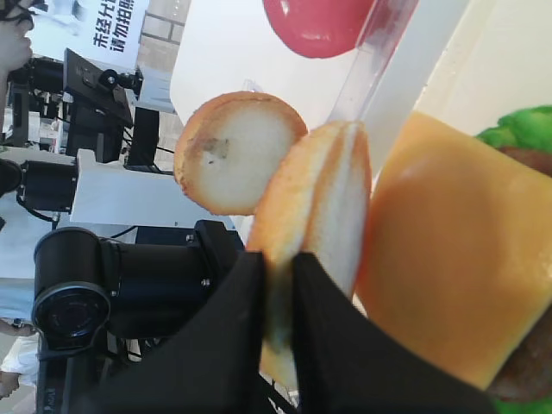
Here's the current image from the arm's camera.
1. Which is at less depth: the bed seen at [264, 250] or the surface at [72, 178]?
I can't find the bed in this picture.
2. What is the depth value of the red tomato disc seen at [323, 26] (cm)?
24.1 centimeters
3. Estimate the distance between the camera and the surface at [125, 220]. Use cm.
92.7 centimeters
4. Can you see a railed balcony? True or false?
false
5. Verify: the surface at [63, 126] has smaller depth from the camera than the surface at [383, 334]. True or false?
false
